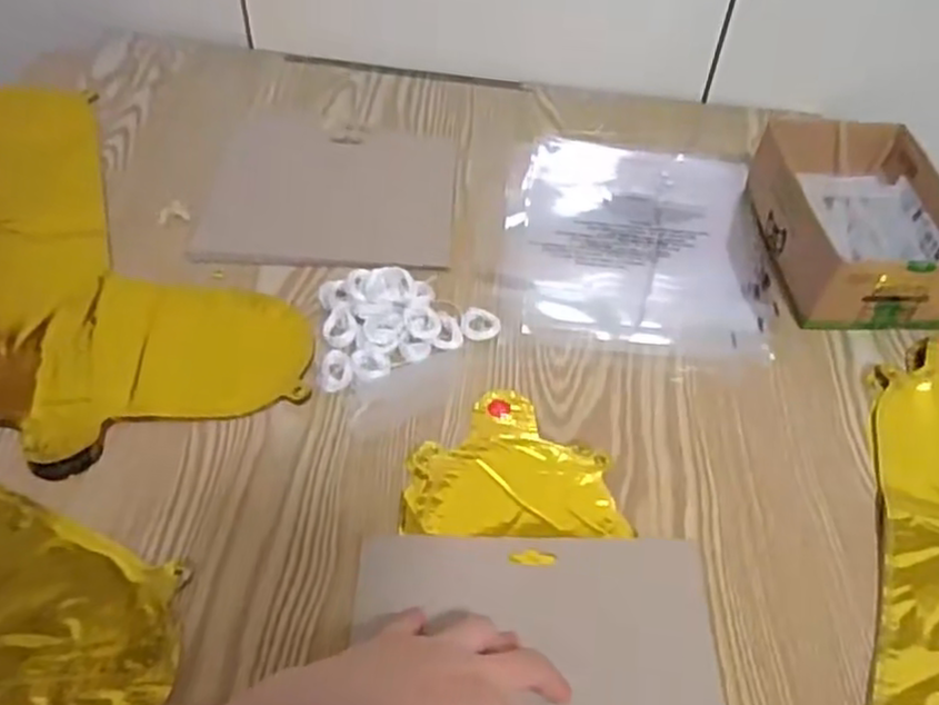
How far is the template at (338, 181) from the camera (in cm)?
64.0
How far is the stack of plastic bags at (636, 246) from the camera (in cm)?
63.7
